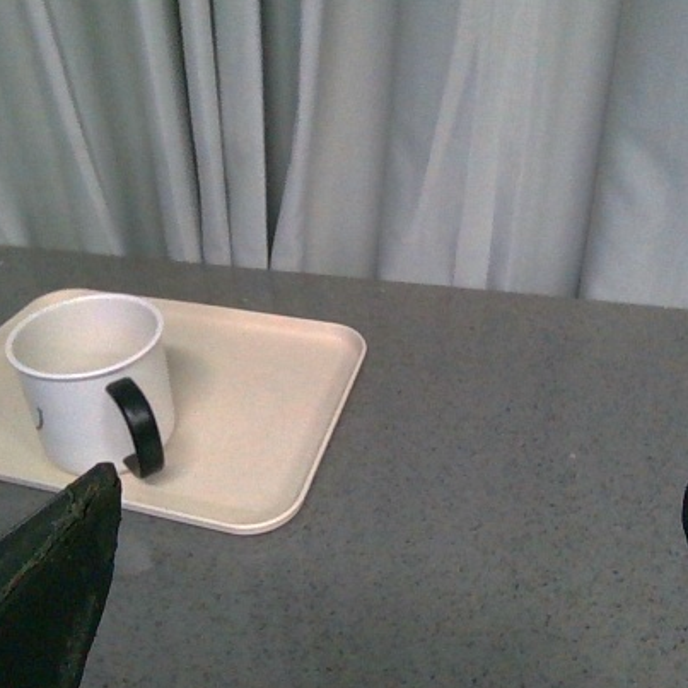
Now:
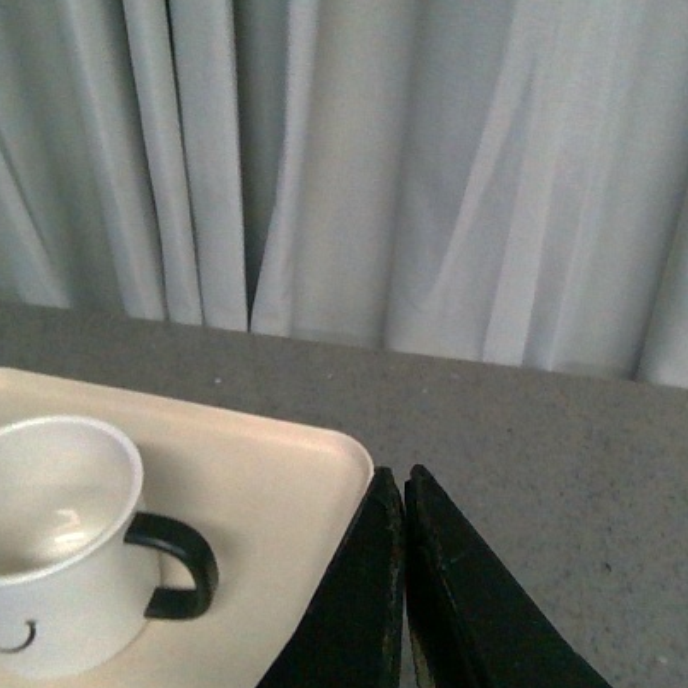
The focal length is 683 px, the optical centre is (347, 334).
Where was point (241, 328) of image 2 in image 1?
[263, 266]
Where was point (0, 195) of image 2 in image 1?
[76, 160]
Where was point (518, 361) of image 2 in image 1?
[482, 283]
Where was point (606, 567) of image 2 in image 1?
[536, 407]
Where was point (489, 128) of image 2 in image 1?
[448, 93]
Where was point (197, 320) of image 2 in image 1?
[227, 260]
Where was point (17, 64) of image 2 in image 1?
[94, 57]
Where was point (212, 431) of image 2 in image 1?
[244, 331]
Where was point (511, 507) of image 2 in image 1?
[470, 374]
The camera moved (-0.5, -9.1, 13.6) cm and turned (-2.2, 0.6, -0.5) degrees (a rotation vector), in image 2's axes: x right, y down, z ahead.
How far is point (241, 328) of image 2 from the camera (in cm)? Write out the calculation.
Match in image 1: (263, 266)
Lens distortion: small
With the camera's turn undone = (263, 266) rotated by (2.2, -0.6, 0.5) degrees = (256, 239)
Shift in y = 239 − 328 = -89 px
Pixels from centre = 239 − 334 = -95 px
Depth = (focal length × move down − pixels from centre × move ahead) ÷ shift = (683 × (-9.1) − (-95) × 13.6) ÷ (-89) = (-6215.3 − (-1292)) ÷ (-89) = -4923.3 ÷ (-89) = 55.3 cm
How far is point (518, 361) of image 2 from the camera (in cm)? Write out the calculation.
Match in image 1: (482, 283)
Lens distortion: small
With the camera's turn undone = (482, 283) rotated by (2.2, -0.6, 0.5) degrees = (476, 258)
Shift in y = 258 − 361 = -103 px
Pixels from centre = 258 − 334 = -76 px
Depth = (focal length × move down − pixels from centre × move ahead) ÷ shift = (683 × (-9.1) − (-76) × 13.6) ÷ (-103) = (-6215.3 − (-1033.6)) ÷ (-103) = -5181.7 ÷ (-103) = 50.3 cm
